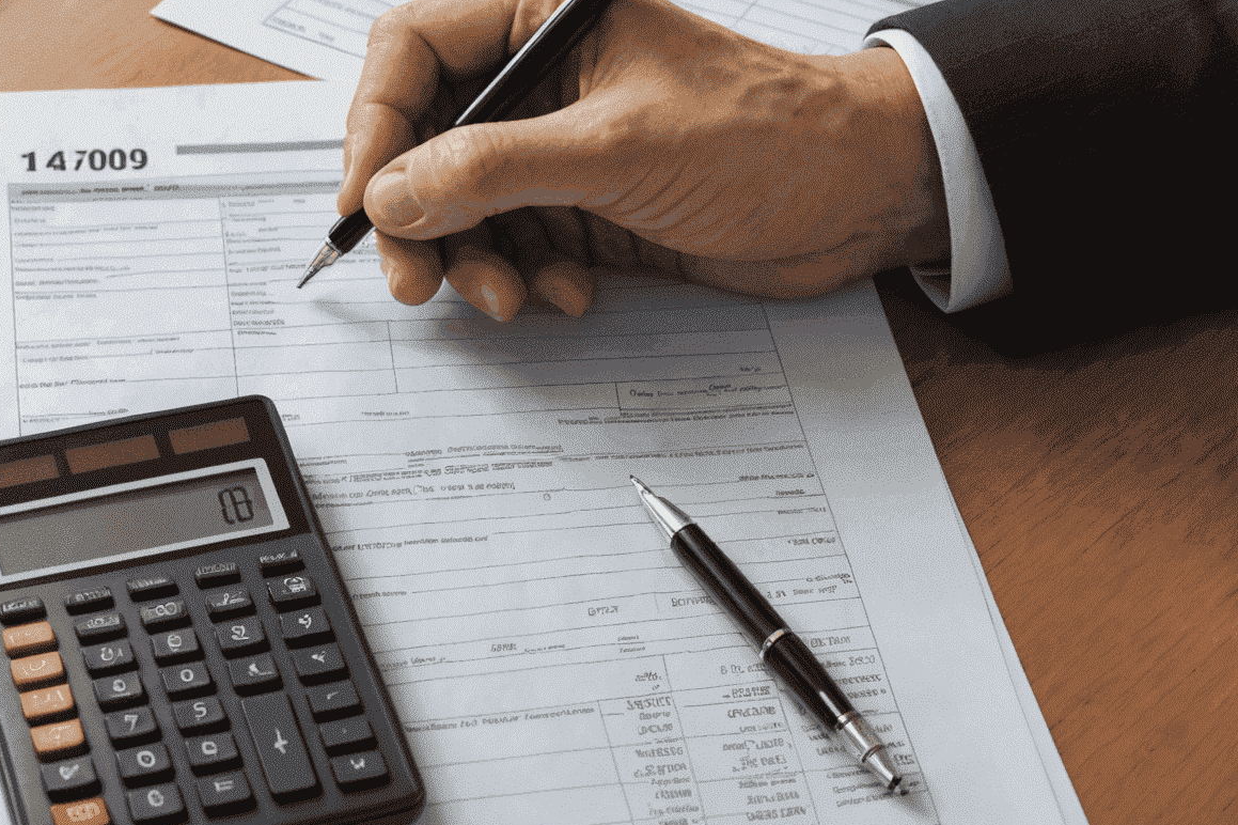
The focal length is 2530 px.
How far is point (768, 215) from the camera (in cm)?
70.4
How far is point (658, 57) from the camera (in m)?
0.713
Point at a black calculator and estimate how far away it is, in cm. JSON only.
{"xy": [166, 647], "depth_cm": 61.3}
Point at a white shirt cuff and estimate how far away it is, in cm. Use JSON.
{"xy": [958, 188], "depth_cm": 71.4}
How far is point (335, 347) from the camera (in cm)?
69.2
